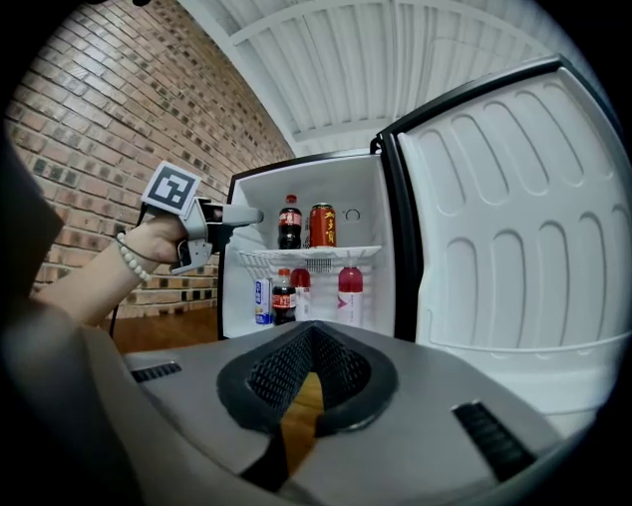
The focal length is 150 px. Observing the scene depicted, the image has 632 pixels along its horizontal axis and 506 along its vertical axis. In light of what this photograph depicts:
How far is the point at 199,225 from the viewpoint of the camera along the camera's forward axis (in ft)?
0.57

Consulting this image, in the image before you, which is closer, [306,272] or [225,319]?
[225,319]

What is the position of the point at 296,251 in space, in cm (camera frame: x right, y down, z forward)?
(-4.5, -0.5, 34.3)

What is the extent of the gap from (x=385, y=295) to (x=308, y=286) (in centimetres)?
23.3

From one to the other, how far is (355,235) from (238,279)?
369 millimetres

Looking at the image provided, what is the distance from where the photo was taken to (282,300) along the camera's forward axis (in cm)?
34.4

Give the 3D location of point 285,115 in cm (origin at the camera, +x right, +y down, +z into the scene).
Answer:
(-35.2, -159.7, 136.0)

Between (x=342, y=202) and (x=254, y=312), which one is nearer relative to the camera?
(x=254, y=312)

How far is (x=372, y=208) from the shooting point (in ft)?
1.25

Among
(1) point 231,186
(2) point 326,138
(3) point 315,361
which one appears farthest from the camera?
(2) point 326,138

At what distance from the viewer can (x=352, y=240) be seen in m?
0.47

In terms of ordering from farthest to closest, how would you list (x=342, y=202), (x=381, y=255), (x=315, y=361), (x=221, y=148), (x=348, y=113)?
(x=348, y=113) → (x=221, y=148) → (x=342, y=202) → (x=381, y=255) → (x=315, y=361)

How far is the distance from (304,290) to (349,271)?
0.481 feet

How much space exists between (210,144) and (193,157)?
0.493ft

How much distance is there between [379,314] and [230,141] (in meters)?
1.18

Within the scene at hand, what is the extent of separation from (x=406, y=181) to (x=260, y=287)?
0.41 m

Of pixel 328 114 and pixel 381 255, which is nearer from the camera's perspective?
pixel 381 255

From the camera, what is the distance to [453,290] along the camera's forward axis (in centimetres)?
14.8

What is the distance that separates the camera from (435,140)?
0.16m

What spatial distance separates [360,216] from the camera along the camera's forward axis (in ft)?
1.55

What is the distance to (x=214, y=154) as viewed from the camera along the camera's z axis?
0.66 m

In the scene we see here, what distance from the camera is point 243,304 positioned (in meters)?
0.39

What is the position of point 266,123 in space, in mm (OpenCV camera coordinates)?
(-442, -1161, 1059)
